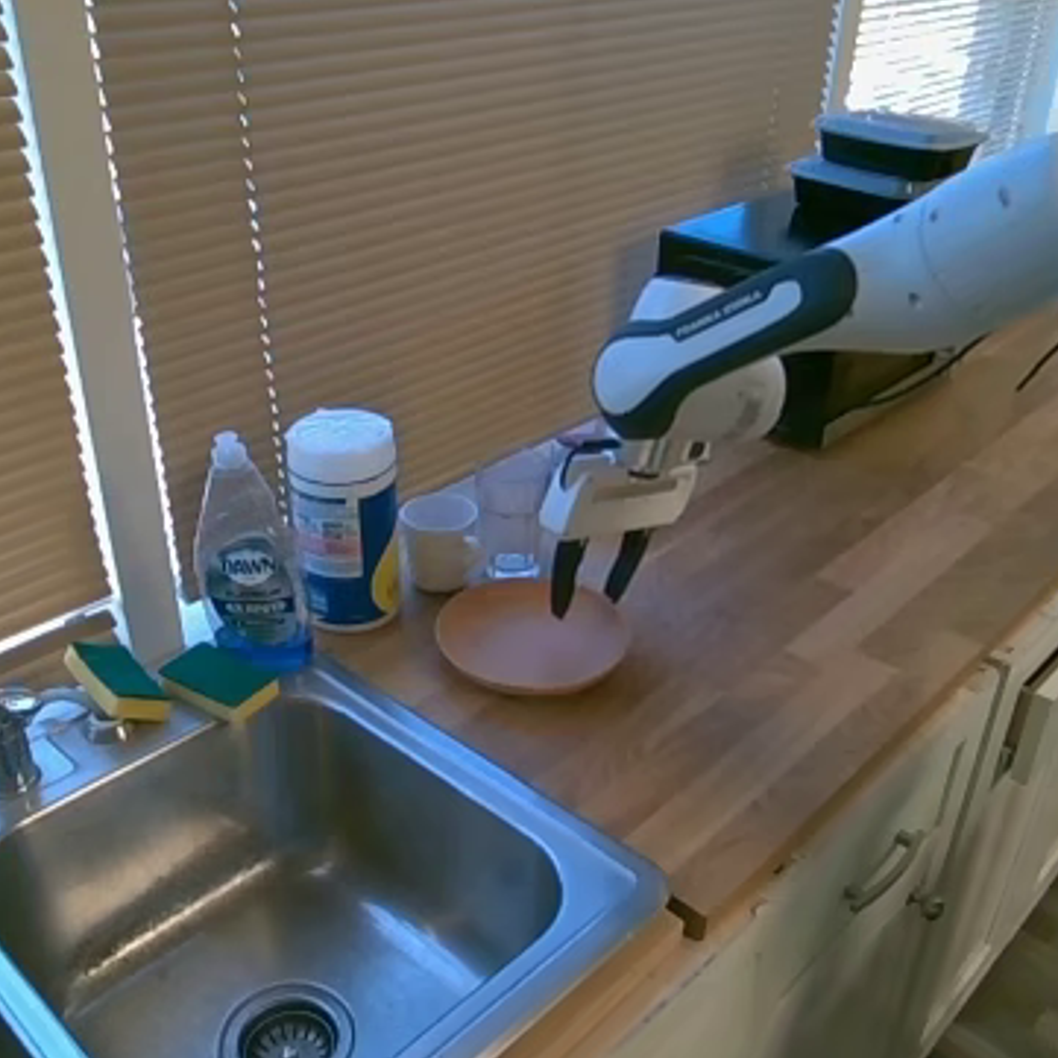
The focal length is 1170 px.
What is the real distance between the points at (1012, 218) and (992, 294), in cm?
5.4
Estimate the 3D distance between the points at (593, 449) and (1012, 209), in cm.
42.5
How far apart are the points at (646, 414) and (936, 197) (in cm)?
26.6
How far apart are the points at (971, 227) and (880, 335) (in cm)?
9.8
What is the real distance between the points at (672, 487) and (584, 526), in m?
0.14
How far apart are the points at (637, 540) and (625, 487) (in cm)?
8.8
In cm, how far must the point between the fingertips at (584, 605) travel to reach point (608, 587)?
4.3
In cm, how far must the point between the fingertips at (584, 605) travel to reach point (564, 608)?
5.0
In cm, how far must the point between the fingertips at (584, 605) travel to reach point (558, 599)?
5.1
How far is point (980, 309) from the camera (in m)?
0.81
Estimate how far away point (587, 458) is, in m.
1.10
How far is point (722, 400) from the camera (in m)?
0.99
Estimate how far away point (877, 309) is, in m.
0.84
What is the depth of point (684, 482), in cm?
120.6
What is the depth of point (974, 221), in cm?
78.1
